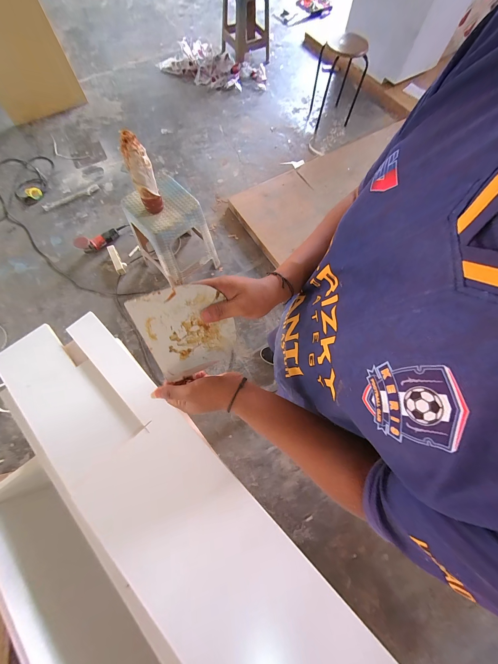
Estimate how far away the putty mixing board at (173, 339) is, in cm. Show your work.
Edges: (164, 288), (206, 369)
True size: about 12.5 cm
Apparent size = sqrt((206 - 164)^2 + (369 - 288)^2) = 91 px
Focal length: about 250 px
Depth = focal length * true size / apparent size = 250 * 12.5 / 91 = 34.3 cm
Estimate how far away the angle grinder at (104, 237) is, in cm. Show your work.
Edges: (73, 241), (129, 226)
True size: about 36.3 cm
Apparent size = sqrt((129 - 73)^2 + (241 - 226)^2) = 58 px
Depth = focal length * true size / apparent size = 250 * 36.3 / 58 = 156.5 cm
